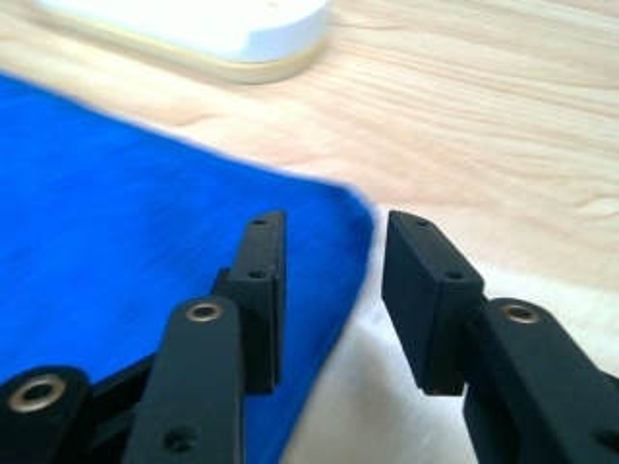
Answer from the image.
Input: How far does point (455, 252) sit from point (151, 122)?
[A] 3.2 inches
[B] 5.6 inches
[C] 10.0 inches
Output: B
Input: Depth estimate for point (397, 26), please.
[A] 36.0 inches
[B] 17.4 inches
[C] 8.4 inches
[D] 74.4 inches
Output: C
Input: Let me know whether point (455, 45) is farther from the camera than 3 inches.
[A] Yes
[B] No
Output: A
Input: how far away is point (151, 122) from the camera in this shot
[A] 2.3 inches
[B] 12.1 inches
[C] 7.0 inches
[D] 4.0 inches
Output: C
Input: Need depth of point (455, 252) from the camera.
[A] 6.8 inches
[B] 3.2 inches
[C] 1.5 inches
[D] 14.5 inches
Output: B
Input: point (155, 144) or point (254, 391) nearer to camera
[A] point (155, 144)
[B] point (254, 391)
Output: B
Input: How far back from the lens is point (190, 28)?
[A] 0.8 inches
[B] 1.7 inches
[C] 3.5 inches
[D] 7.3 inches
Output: D
